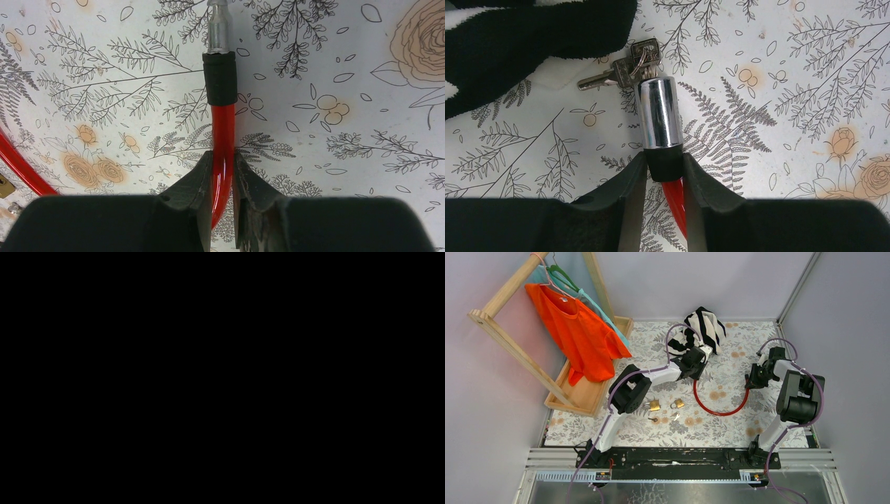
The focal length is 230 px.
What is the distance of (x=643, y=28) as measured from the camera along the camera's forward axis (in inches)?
5.59

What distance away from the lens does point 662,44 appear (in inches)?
5.65

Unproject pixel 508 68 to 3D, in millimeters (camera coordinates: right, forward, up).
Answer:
(-75, 105, 28)

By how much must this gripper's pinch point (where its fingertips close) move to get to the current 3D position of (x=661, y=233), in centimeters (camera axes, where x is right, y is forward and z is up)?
(-0.3, 0.8, -5.4)

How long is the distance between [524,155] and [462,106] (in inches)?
1.74

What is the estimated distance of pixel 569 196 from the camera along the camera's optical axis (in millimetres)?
152

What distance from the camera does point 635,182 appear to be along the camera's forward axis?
95mm

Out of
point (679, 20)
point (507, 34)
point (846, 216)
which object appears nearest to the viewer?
point (846, 216)

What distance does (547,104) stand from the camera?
0.145 m

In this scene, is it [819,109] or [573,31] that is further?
[819,109]

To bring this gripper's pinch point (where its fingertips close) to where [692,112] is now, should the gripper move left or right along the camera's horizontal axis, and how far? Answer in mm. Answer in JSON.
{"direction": "right", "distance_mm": 18}

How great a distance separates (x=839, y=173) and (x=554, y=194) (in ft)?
0.651

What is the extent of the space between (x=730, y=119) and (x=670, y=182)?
5.7cm

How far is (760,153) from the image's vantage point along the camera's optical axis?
0.154 meters

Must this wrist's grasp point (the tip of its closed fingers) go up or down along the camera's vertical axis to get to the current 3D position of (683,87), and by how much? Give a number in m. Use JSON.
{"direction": "up", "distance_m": 0.045}

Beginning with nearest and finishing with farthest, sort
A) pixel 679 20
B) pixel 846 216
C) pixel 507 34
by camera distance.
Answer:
pixel 846 216 → pixel 507 34 → pixel 679 20

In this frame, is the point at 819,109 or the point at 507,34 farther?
the point at 819,109

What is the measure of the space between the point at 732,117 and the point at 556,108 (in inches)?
4.54

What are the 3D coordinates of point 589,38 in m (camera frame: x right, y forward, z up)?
(-0.038, 0.107, 0.043)

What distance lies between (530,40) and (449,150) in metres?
0.108

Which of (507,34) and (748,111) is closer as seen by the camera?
(507,34)

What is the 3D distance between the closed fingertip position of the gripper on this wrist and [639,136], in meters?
0.022

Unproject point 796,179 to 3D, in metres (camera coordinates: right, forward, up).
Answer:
(0.090, 0.157, -0.036)

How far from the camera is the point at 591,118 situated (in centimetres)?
14.7

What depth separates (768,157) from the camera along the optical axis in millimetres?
155

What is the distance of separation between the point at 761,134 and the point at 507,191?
0.577 ft

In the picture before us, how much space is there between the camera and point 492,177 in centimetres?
14.9
